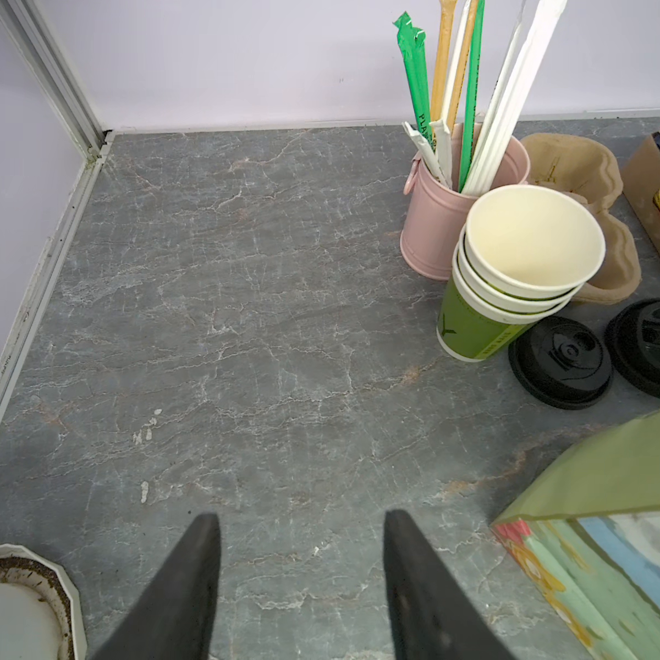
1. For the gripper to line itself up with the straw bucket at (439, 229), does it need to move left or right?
right
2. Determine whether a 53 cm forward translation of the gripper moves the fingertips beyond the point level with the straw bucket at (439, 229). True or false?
True.
